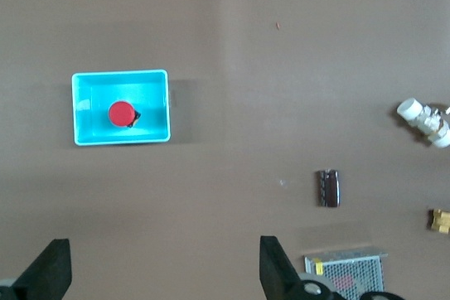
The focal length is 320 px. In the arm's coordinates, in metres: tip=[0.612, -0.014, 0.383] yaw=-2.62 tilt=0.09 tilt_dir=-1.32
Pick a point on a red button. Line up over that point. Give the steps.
Red button: pixel (121, 113)
Where the gripper would land: (176, 159)
Gap right in the picture ≈ -0.080 m
Gap up in the picture ≈ 0.079 m
Picture right, in the arm's axes = (cos(yaw), sin(yaw)) = (cos(-2.62), sin(-2.62)) = (-0.867, -0.498)
Picture up, in the arm's axes = (-sin(yaw), cos(yaw)) = (0.498, -0.867)
Move = gap right × picture right + gap up × picture up = -0.080 × (-0.867, -0.498) + 0.079 × (0.498, -0.867) = (0.109, -0.029) m
Target = tip + move = (0.612, -0.014) + (0.109, -0.029) = (0.721, -0.043) m
Distance to move = √(0.109² + (-0.029)²) = 0.113 m
Lined up before the move (within 0.02 m)? 0.113 ≥ 0.02, so no
